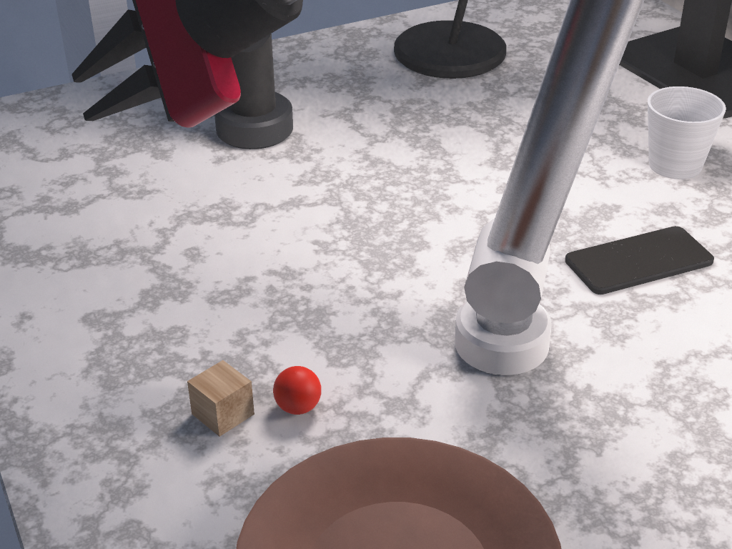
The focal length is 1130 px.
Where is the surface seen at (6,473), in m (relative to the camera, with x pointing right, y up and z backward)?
(-0.297, -0.164, -0.932)

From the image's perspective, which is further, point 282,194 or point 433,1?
point 433,1

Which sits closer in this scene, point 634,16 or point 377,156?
point 634,16

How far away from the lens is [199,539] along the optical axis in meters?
0.876

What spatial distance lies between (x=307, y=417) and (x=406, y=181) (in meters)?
0.395

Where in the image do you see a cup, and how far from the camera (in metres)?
(678, 138), 1.248 metres

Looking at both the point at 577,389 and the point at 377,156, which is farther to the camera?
the point at 377,156

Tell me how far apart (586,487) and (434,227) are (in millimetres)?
387

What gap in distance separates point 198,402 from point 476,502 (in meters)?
0.252

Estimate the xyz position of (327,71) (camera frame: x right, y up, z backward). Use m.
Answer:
(-0.052, 0.271, -1.509)

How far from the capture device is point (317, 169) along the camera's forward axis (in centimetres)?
131.0

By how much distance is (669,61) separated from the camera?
1506 millimetres

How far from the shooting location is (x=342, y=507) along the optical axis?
893 millimetres

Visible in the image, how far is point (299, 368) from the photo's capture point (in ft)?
3.189

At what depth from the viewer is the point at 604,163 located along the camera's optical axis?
4.323ft

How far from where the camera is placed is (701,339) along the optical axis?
106.2cm

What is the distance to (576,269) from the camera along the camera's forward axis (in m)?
1.141

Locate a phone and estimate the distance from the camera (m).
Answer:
[638, 259], 1.151 m

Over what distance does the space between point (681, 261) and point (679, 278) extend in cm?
1.9
